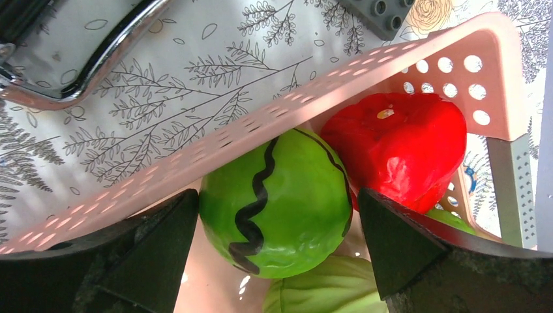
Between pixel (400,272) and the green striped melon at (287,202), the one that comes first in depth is pixel (400,272).
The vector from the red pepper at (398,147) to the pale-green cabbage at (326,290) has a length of 91 mm.
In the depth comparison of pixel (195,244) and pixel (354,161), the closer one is pixel (354,161).
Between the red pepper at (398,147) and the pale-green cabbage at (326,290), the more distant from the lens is the pale-green cabbage.
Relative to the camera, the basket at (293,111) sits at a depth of 101 mm.
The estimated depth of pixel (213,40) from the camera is 165 mm.
